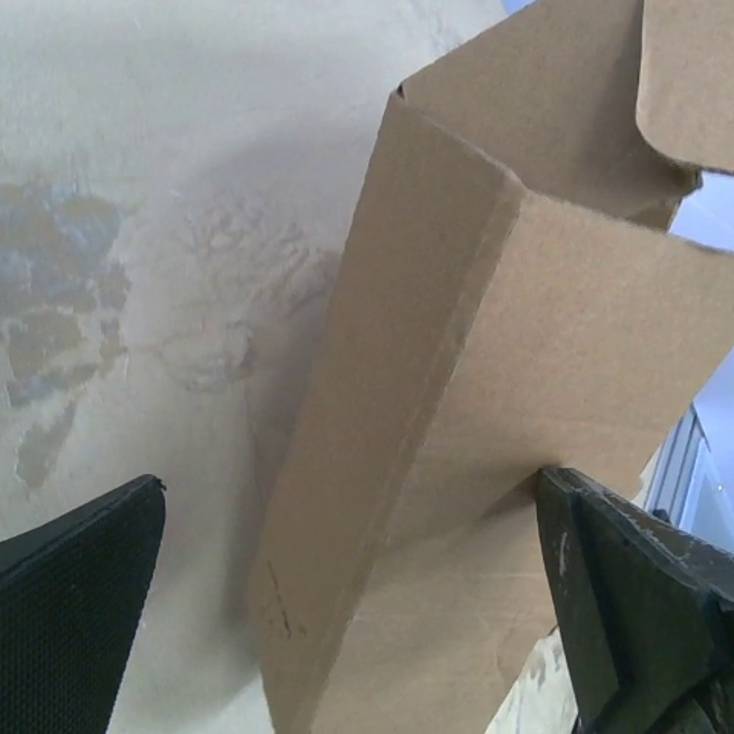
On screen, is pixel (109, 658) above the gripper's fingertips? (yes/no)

No.

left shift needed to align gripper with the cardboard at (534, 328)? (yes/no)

No.

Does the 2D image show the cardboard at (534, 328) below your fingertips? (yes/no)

No.

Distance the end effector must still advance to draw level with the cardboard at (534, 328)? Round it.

Around 1 centimetre forward.

